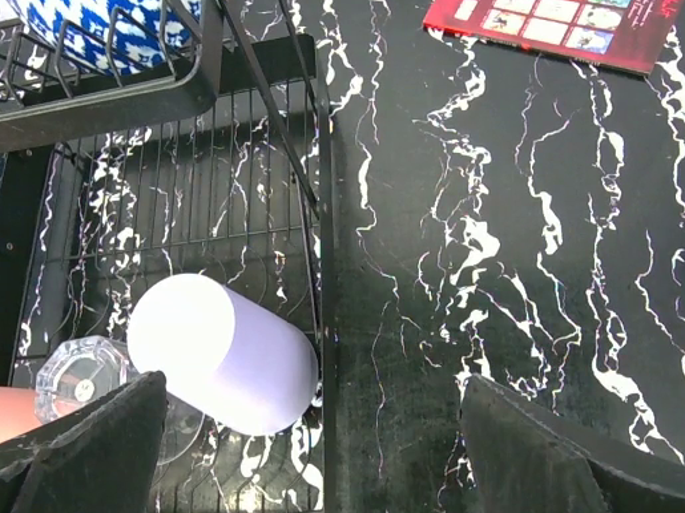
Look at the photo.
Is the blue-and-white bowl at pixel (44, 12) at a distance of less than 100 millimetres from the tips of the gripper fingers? no
